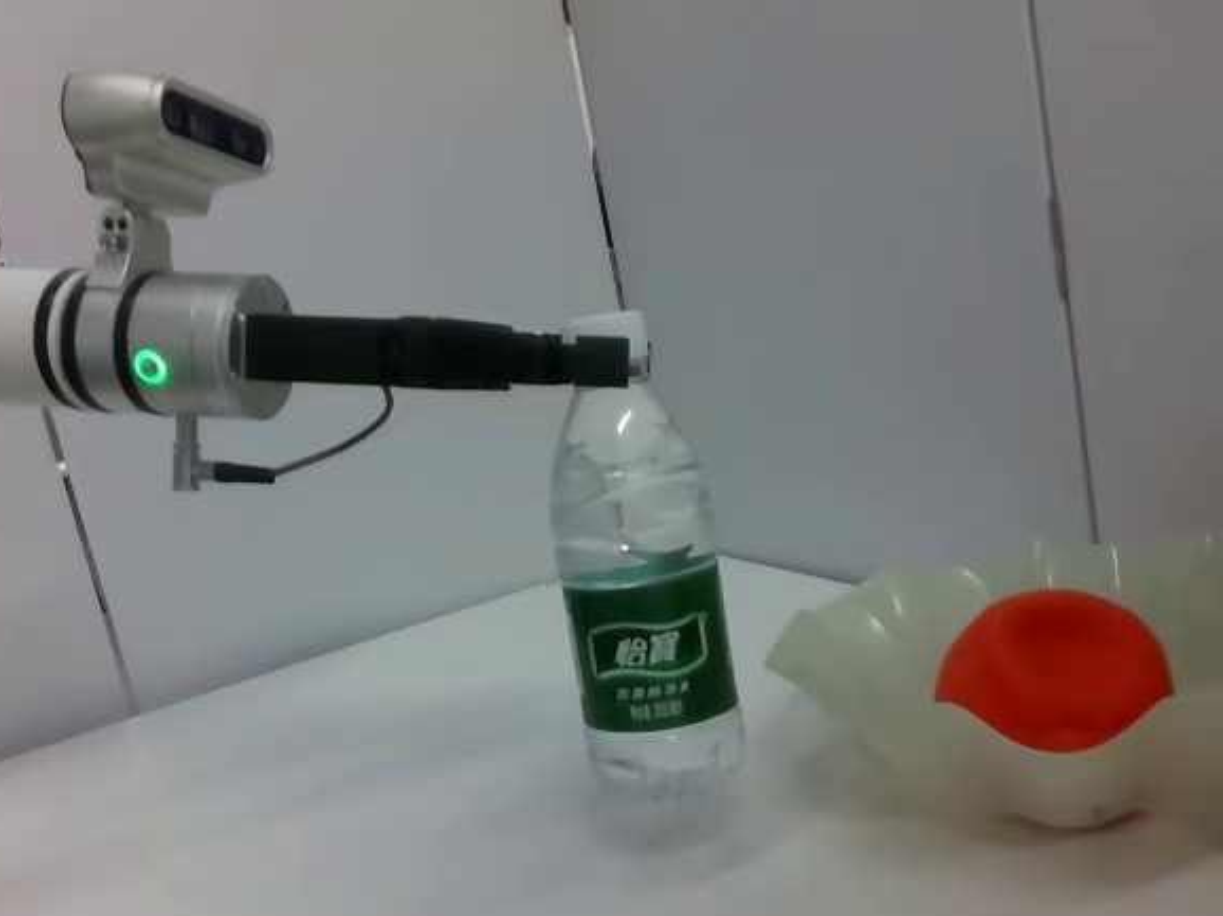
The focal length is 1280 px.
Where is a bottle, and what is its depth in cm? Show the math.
Location: (627, 491)
Endpoints: (599, 315), (674, 800)
Size in pixels = √((674 - 599)² + (800 - 315)²) = 491 px
True size ≈ 18.2 cm
Distance from the camera = focal length × true size / size in pixels = 1280 × 18.2 / 491 = 47.4 cm
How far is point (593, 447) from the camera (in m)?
0.469
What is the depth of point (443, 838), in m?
0.556
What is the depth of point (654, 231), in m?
0.880
